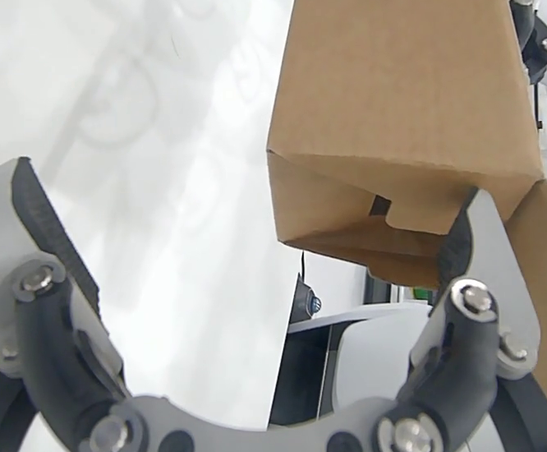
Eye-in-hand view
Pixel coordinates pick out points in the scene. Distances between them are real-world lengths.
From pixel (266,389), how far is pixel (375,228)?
Somewhere around 30.8 centimeters.

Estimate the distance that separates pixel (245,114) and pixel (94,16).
Roughly 18.8 centimeters in a straight line.

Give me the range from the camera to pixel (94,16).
Pixel (94,16) sits about 23.7 centimeters away.

